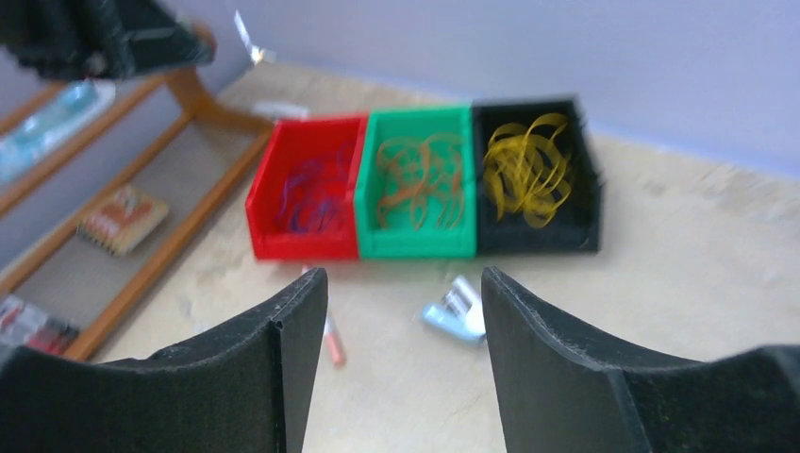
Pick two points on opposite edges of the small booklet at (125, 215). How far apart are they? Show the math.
Actual size ≈ 8.3 cm
Endpoints: (98, 244), (146, 195)
Size in the image = √((146 − 98)² + (244 − 195)²) = 69 px
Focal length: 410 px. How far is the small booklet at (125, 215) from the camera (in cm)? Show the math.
Distance = focal length × actual size ÷ size in the image = 410 × 8.3 ÷ 69 = 49.3 cm
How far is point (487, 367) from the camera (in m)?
0.376
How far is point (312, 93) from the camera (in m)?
0.687
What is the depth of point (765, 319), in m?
0.366
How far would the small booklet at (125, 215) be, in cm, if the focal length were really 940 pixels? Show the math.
Distance = focal length × actual size ÷ size in the image = 940 × 8.3 ÷ 69 = 113.1 cm
